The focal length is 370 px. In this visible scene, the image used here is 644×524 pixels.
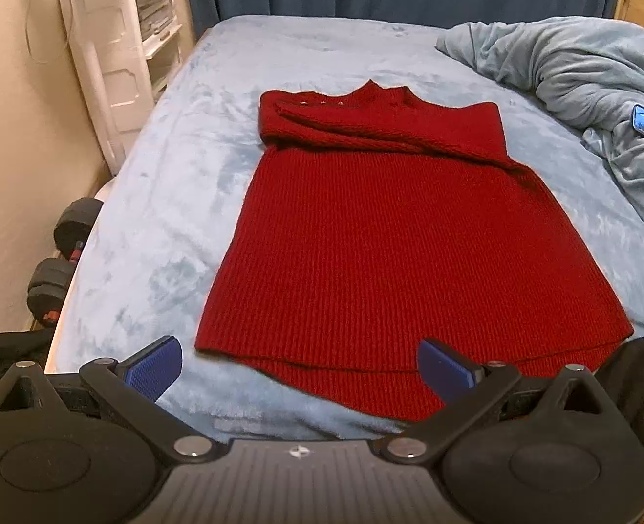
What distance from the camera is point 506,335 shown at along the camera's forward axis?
0.357 meters

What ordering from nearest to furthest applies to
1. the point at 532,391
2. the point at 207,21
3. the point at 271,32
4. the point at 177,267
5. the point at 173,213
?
the point at 532,391 < the point at 177,267 < the point at 173,213 < the point at 271,32 < the point at 207,21

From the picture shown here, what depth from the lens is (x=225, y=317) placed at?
1.086ft

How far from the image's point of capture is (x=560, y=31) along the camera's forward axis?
0.644 m

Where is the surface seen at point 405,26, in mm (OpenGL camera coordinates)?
(356, 956, -1229)

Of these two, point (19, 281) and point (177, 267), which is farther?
point (19, 281)

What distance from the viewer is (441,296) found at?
1.272 feet

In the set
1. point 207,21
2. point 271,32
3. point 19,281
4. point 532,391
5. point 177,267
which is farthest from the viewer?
point 207,21

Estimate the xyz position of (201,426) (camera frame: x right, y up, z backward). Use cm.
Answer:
(-10.5, -14.7, -28.6)

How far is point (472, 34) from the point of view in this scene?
3.087 ft

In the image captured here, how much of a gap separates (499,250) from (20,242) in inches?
40.77

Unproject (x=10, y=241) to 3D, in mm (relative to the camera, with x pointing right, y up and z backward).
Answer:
(-768, 44, -649)

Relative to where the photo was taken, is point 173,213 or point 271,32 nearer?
point 173,213

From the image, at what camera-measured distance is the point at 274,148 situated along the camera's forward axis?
1.780 ft

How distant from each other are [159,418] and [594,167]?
0.905 meters

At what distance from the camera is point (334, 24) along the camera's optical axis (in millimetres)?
1170

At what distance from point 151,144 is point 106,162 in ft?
2.533

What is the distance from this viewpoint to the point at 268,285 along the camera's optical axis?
0.368m

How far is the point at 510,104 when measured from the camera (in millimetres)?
802

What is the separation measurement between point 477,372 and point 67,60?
1.278 m

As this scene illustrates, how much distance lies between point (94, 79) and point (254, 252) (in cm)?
81.8

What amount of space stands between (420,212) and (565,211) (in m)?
0.291

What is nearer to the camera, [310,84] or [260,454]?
[260,454]
